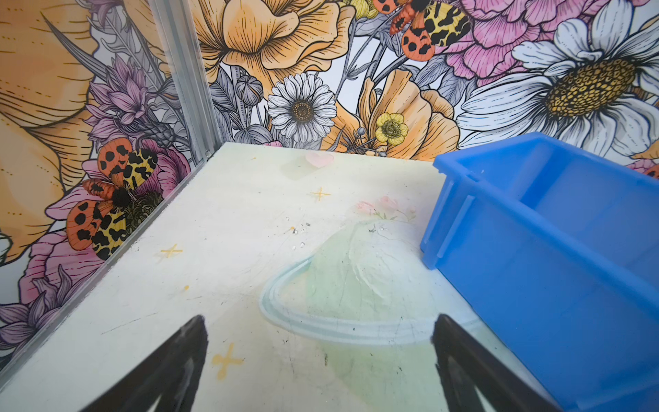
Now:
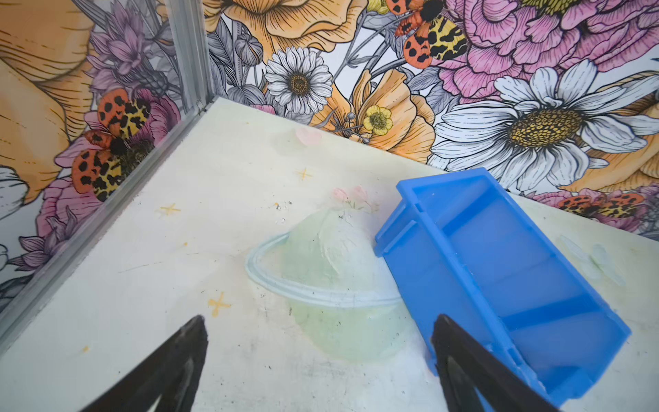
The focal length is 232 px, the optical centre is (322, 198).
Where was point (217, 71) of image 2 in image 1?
[222, 119]
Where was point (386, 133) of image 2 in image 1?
[403, 141]
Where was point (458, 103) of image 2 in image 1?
[476, 87]
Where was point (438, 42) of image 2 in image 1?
[437, 28]
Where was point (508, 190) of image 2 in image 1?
hidden
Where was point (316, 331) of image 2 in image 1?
[367, 386]
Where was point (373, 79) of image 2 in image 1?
[376, 86]
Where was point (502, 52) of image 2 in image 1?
[511, 17]
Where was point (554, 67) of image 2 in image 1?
[578, 16]
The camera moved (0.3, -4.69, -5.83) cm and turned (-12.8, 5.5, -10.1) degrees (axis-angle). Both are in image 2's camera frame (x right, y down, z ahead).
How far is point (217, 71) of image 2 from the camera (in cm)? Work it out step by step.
Match in image 1: (222, 119)
Lens distortion: small, but non-square pixels can throw off triangulation
Estimated depth ≈ 45.2 cm
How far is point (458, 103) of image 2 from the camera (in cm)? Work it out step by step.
Match in image 1: (476, 87)
Lens distortion: small, but non-square pixels can throw off triangulation
Estimated depth ≈ 41.0 cm
